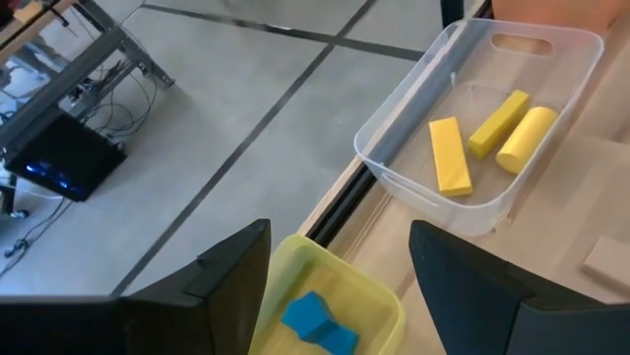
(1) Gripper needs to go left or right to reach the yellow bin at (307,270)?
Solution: left
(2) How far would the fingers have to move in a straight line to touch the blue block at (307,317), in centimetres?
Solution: 19.1 cm
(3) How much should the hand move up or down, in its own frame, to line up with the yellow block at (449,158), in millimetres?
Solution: down: 34 mm
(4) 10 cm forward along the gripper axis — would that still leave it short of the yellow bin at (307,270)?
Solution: yep
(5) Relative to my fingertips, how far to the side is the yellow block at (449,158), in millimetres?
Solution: right: 124 mm
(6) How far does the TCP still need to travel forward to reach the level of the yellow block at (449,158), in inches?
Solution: 8.6 in
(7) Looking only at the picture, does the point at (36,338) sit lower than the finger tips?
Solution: yep
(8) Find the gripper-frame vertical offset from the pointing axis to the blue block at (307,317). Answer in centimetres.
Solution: down: 14.8 cm
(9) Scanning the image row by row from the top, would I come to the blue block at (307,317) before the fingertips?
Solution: nope
